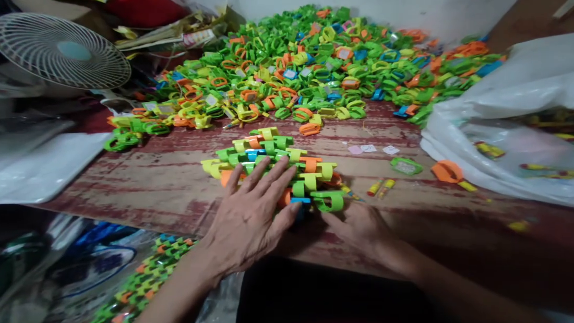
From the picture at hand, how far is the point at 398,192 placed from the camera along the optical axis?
1.050ft

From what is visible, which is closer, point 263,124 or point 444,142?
point 444,142

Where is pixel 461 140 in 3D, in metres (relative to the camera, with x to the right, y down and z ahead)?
(0.355, -0.058, 0.315)

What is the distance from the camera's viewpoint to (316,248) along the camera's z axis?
10.68 inches

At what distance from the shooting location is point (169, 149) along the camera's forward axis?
18.25 inches

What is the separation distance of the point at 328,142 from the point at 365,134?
0.112 meters

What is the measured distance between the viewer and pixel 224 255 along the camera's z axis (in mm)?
169

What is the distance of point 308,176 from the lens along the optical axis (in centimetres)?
23.1

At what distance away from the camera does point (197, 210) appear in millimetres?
340

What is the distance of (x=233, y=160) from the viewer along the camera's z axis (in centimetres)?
26.5

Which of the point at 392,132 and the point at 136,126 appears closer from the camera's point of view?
the point at 392,132

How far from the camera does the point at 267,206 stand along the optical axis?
18.8cm

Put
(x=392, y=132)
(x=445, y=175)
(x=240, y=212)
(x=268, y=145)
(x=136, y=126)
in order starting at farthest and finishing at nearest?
(x=136, y=126)
(x=392, y=132)
(x=445, y=175)
(x=268, y=145)
(x=240, y=212)

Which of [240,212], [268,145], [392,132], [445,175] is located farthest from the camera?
[392,132]

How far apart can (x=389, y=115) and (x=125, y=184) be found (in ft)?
2.442

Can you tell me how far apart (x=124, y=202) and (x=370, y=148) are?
1.865 ft

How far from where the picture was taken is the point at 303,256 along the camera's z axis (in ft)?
0.868

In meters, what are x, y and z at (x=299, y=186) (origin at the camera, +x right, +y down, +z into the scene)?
(0.017, 0.044, 0.221)

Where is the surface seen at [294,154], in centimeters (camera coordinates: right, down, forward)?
(1.3, -1.6, 26.1)

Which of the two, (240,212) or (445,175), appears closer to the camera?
(240,212)

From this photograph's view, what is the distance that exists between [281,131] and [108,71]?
0.563 m

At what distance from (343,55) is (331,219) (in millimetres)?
646

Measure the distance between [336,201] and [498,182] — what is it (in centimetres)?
34.1
